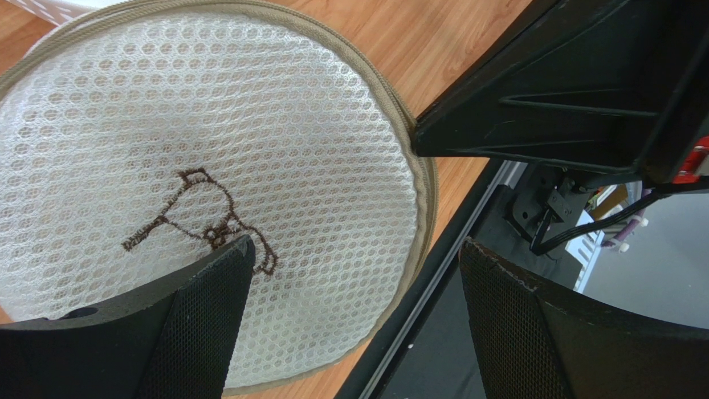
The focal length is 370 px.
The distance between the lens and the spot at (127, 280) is 5.2 inches.
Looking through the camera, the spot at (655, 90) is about 4.6 inches away.
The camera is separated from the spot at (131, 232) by 5.1 inches.
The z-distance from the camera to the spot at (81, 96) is 4.4 inches.
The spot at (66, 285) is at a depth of 4.9 inches.
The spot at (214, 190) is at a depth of 5.5 inches.
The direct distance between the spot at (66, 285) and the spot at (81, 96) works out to 2.5 inches.
